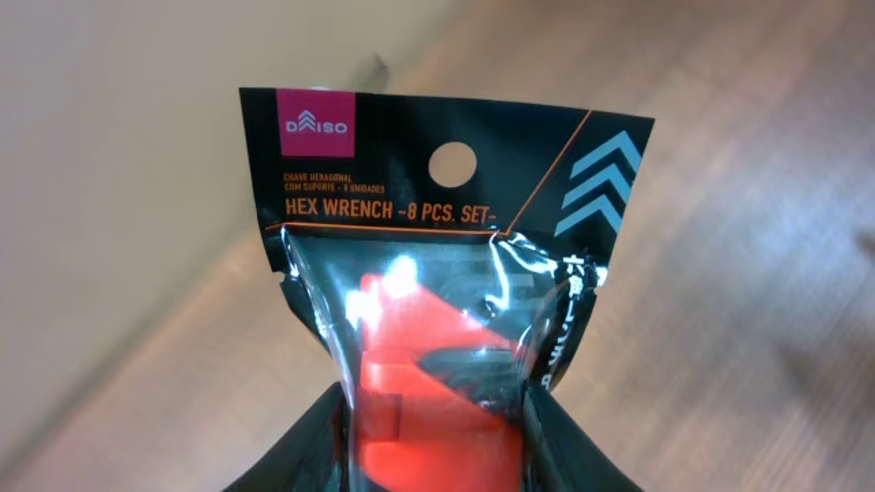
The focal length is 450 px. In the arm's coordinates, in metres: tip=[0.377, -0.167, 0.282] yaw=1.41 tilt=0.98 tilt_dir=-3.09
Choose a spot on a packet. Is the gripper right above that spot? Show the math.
Packet: at (442, 265)
Going straight down, the gripper lands at: (434, 403)
Error right in the picture ≈ 0.005 m
Error up in the picture ≈ 0.028 m
Picture right, in the arm's axes = (cos(yaw), sin(yaw)) = (cos(1.41), sin(1.41)) = (0.160, 0.987)
Picture up, in the arm's axes = (-sin(yaw), cos(yaw)) = (-0.987, 0.160)
Move = error right × picture right + error up × picture up = 0.005 × (0.160, 0.987) + 0.028 × (-0.987, 0.160) = (-0.027, 0.009) m
Target = tip + move = (0.377, -0.167) + (-0.027, 0.009) = (0.350, -0.158) m
Length of the move = √((-0.027)² + 0.009²) = 0.028 m
Lined up (within 0.02 m)? 0.028 ≥ 0.02, so no
